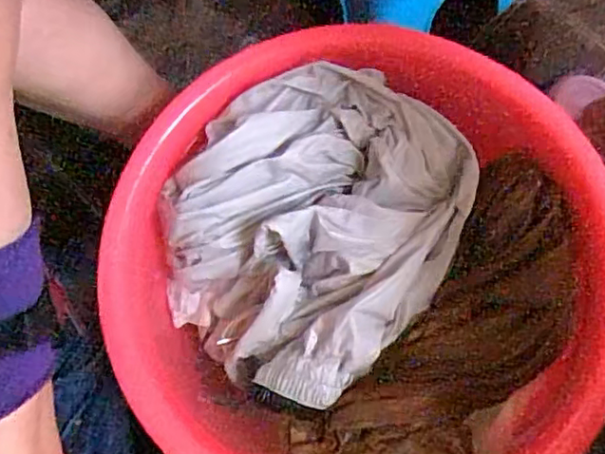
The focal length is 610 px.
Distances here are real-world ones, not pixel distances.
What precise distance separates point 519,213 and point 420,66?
0.135 m

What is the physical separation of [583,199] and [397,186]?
131mm

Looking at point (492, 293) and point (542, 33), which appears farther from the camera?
point (542, 33)

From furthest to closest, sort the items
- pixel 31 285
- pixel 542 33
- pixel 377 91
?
1. pixel 542 33
2. pixel 377 91
3. pixel 31 285

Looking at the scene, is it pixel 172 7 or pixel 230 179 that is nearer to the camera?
pixel 230 179

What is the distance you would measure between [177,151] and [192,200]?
0.060 m

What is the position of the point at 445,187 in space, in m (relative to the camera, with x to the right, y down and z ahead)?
(0.105, -0.029, 0.443)

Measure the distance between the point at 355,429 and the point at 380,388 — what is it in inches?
1.26

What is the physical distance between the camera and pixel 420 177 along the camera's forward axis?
17.01 inches

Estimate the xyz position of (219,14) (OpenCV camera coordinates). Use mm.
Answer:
(-84, -216, 619)

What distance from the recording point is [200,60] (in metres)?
0.623

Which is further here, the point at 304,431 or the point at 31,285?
the point at 304,431

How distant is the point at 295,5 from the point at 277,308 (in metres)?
0.376

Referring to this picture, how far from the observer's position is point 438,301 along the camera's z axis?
1.421 ft

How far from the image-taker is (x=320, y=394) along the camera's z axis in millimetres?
419

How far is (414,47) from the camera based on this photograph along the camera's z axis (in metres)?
0.466

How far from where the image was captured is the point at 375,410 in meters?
0.414

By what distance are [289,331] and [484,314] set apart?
5.53 inches

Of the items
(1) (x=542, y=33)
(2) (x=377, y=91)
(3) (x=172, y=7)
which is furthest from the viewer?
(1) (x=542, y=33)

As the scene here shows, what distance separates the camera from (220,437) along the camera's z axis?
423 millimetres

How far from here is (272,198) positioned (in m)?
0.443

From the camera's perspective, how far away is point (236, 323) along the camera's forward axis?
458 mm

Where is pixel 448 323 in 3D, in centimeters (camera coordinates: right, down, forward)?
(10.3, 6.8, 42.8)
